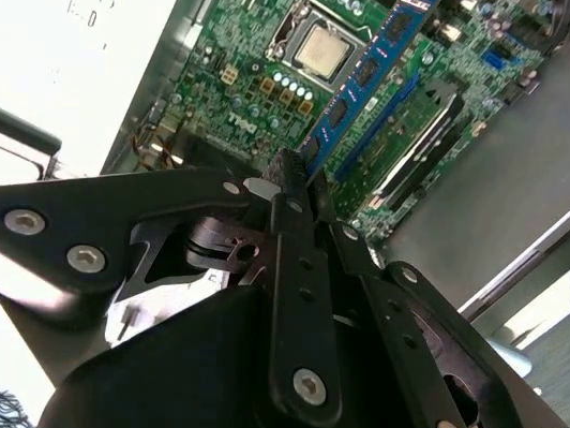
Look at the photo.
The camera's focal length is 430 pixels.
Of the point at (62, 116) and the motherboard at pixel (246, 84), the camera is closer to the point at (62, 116).
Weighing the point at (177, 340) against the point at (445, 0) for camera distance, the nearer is the point at (177, 340).
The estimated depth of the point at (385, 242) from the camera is 43 cm.
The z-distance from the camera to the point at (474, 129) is 37 cm.
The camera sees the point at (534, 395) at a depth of 10 cm.
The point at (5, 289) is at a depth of 7 cm.
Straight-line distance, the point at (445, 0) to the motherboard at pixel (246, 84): 16 cm.
